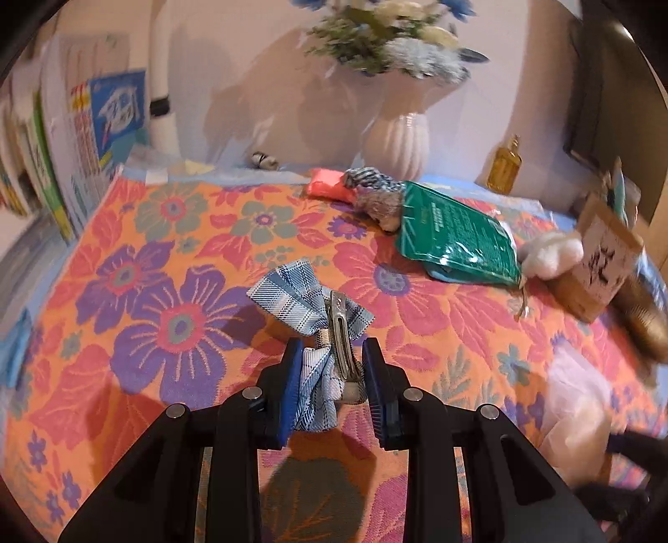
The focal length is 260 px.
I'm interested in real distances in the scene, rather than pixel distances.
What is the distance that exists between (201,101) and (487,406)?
1.583 feet

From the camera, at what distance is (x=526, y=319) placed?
0.600ft

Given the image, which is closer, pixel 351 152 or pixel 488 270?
pixel 488 270

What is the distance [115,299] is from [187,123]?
0.33 m

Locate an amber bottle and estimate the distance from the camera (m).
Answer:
[505, 167], 0.394 m

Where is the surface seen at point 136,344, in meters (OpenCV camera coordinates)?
(-0.133, 0.045, 0.134)

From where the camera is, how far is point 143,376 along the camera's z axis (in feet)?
0.39

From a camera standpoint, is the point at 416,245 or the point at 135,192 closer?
the point at 416,245

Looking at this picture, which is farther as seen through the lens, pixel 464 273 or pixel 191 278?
pixel 464 273

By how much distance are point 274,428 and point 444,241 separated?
0.628 feet

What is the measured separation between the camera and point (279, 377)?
88mm

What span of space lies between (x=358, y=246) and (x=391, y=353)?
4.35 inches

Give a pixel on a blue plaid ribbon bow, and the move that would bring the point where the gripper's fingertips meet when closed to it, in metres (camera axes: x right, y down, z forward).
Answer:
(307,298), offset (-0.012, -0.025, 0.000)

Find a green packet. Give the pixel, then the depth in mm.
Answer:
(455, 239), 204 mm

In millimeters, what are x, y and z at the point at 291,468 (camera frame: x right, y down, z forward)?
(-20, 93, 100)

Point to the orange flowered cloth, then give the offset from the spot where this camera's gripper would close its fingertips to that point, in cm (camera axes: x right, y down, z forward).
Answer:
(176,258), offset (-13.7, -5.3, 6.7)

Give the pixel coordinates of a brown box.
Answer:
(600,267)

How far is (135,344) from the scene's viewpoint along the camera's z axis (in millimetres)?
134

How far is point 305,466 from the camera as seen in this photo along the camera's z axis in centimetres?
10.2

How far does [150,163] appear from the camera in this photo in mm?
272

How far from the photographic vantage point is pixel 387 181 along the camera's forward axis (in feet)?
0.87

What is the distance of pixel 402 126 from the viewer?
0.889 ft

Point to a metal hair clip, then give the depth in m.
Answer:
(339, 334), 0.121 m
